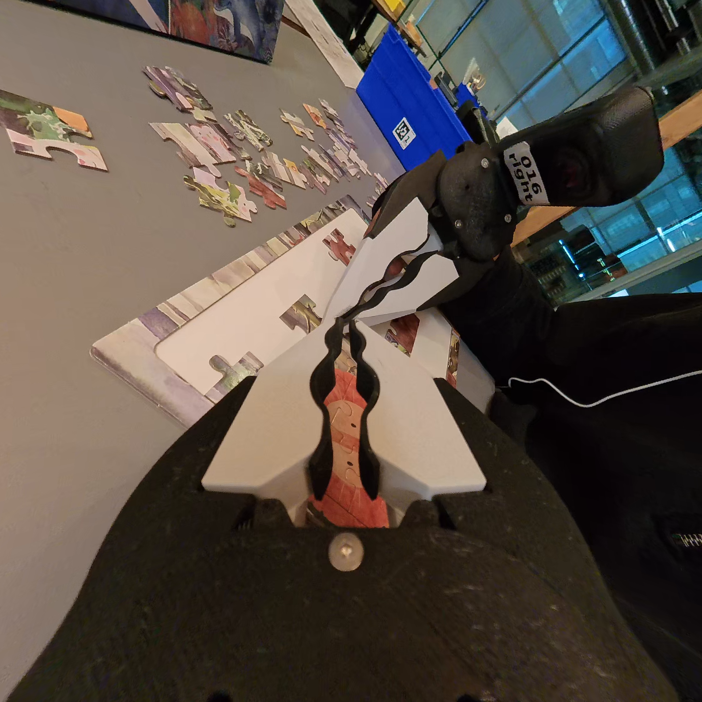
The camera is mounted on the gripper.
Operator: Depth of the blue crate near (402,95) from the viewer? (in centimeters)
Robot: 51.3 centimeters
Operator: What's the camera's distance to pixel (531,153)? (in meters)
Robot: 0.166 meters
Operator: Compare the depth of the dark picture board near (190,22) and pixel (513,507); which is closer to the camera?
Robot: pixel (513,507)
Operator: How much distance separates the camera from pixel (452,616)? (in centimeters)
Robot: 4.3 centimeters
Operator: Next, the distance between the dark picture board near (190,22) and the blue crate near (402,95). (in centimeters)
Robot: 39.7 centimeters
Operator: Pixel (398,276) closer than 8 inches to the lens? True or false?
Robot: false
